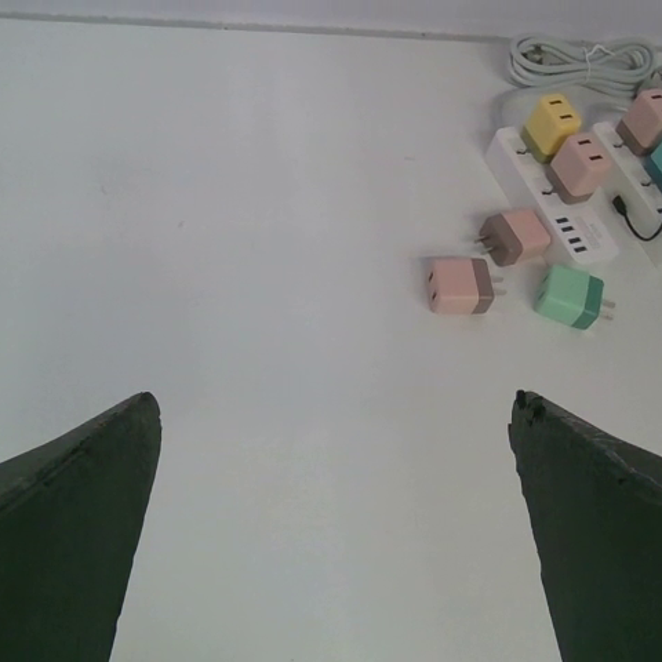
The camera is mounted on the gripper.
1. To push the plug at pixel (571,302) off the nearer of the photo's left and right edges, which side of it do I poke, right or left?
Left.
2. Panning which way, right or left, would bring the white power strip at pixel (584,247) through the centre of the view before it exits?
Right.
